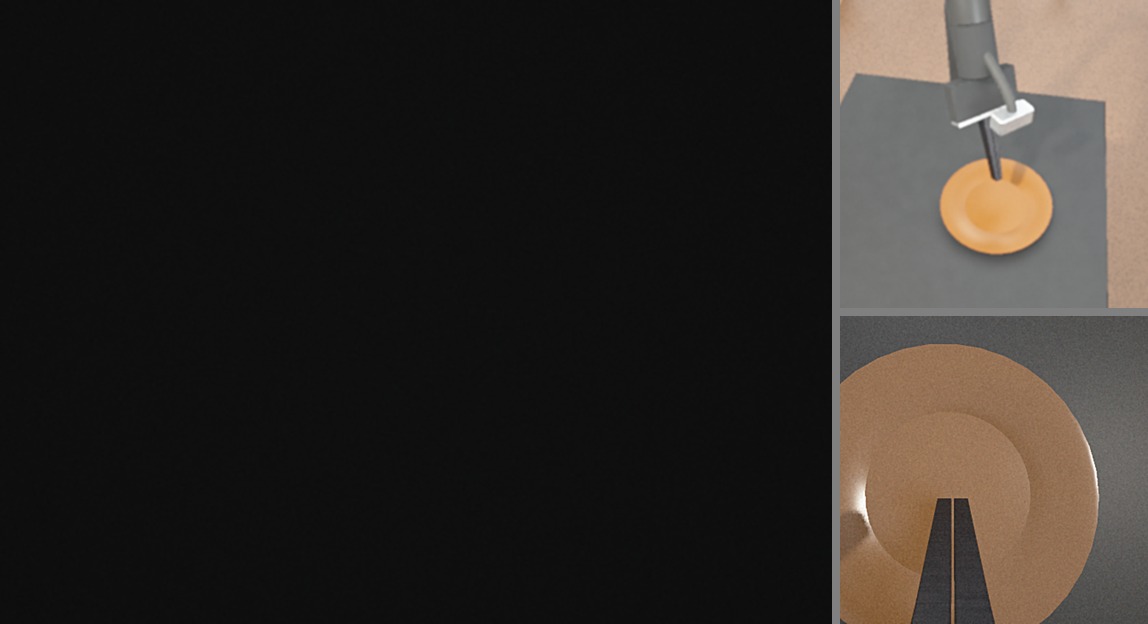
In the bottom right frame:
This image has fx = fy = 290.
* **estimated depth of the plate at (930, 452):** 0.174 m
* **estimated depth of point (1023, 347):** 0.200 m
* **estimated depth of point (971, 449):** 0.181 m
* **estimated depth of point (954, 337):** 0.188 m
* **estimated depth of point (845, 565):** 0.149 m
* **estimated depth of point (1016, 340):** 0.199 m
